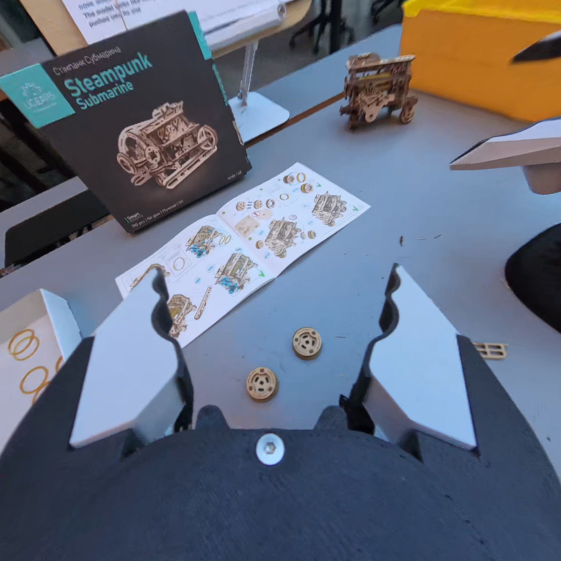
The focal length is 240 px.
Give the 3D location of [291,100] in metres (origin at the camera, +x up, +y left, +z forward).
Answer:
(0.358, -0.022, 0.480)

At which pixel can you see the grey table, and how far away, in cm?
[395,186], 31.7 cm

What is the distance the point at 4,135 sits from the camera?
8.123 ft

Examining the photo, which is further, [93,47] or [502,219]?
[502,219]

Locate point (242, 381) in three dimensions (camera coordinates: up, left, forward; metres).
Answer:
(-0.092, 0.035, 0.219)

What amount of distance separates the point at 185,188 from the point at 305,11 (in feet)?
0.987

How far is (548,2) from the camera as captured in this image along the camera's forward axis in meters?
0.379

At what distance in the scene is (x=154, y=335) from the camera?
0.082 m

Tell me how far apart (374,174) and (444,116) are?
0.568 ft

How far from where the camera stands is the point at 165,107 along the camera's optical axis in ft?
0.903

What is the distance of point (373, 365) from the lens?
2.82 inches

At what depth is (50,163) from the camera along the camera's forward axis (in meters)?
1.481

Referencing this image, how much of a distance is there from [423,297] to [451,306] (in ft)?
0.531

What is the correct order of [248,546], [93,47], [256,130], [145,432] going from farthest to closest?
[256,130]
[93,47]
[145,432]
[248,546]

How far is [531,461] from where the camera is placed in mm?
52

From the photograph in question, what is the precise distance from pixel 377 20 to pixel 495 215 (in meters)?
3.909

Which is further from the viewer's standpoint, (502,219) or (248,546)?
(502,219)

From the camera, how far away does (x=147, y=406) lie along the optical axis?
0.201 ft

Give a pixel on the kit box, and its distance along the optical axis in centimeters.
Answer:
[130, 118], 26.6 centimeters

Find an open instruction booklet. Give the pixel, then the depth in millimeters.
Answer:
(239, 239), 308 millimeters
